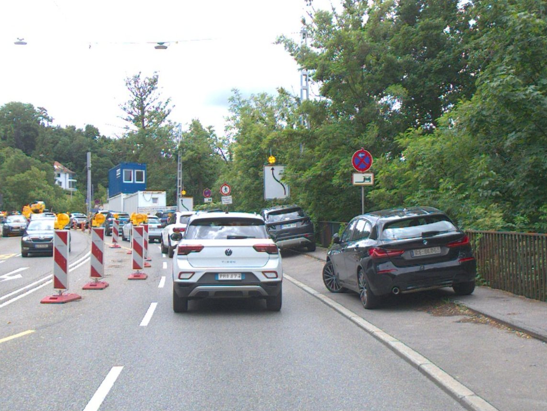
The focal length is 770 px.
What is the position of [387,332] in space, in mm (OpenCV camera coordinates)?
(1424, 1509, 9672)

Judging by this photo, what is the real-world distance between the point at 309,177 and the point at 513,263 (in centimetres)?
1518

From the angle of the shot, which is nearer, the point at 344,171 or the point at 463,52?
the point at 344,171

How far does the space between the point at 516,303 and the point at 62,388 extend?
6792mm

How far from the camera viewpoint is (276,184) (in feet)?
124

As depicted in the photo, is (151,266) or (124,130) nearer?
(151,266)

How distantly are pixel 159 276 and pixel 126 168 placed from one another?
2198 inches

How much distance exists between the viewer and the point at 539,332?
879 cm

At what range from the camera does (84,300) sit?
567 inches

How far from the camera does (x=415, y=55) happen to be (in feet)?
98.3

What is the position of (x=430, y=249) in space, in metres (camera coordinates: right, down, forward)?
(2.41, 0.64, 11.93)

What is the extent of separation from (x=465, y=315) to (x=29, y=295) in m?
8.82

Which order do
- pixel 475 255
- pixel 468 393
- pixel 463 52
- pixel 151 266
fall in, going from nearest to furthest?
pixel 468 393
pixel 475 255
pixel 151 266
pixel 463 52

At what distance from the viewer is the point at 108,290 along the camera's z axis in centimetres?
1636

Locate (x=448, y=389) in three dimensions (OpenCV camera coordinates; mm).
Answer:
(1541, 1540, 6834)

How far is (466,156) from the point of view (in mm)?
18265

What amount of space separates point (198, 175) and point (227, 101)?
22188mm

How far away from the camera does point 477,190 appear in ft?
59.1

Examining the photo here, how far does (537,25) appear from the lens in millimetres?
16169

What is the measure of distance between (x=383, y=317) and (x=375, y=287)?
0.88 meters

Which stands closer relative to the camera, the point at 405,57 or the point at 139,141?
the point at 405,57

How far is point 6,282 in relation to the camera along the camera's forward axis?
743 inches

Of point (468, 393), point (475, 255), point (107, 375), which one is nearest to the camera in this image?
point (468, 393)
